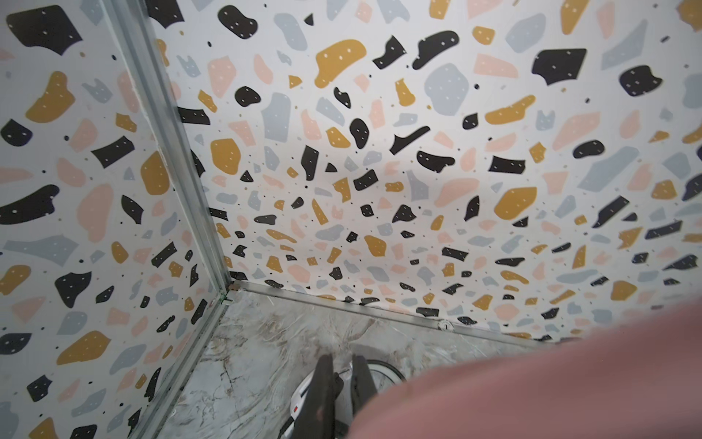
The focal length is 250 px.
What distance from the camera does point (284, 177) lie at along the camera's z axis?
44.3cm

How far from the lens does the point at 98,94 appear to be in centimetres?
30.9

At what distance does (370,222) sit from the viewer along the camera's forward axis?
1.578ft

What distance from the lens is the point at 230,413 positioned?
43.8cm

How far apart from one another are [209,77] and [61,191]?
0.734ft

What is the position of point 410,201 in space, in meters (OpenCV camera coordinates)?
(0.116, -0.049, 0.440)

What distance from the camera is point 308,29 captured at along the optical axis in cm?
30.7

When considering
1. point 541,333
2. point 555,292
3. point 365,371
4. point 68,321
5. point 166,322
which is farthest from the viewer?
point 541,333

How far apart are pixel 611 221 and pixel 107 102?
773mm

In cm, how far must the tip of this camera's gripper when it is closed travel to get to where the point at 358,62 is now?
34.4

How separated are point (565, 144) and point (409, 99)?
23.2 centimetres

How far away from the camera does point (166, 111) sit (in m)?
0.369

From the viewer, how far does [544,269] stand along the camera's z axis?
0.492 metres

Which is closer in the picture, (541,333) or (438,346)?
(438,346)

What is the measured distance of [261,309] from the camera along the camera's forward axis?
588 mm

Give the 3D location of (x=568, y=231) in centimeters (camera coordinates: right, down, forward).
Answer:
(39.2, 0.1, 43.4)

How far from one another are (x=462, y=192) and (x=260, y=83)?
0.353m

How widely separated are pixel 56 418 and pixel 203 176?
0.372 meters

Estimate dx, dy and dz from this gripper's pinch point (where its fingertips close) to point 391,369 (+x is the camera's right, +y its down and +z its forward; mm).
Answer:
(90, 206, 393)

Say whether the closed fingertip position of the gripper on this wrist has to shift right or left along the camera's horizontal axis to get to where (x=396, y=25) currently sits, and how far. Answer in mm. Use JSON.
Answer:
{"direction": "right", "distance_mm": 61}

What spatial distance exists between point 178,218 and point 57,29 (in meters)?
0.278

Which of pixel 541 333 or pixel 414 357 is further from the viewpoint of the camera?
pixel 541 333

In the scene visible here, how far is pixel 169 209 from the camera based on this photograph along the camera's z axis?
1.466ft

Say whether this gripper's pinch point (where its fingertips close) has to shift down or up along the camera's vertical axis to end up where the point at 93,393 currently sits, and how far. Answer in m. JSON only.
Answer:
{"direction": "down", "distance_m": 0.173}

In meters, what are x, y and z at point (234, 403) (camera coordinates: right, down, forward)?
(-0.205, 0.294, 0.449)

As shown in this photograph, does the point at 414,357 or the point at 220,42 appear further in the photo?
the point at 414,357

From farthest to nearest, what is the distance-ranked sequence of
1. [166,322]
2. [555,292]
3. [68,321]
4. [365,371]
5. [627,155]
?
1. [555,292]
2. [166,322]
3. [627,155]
4. [68,321]
5. [365,371]
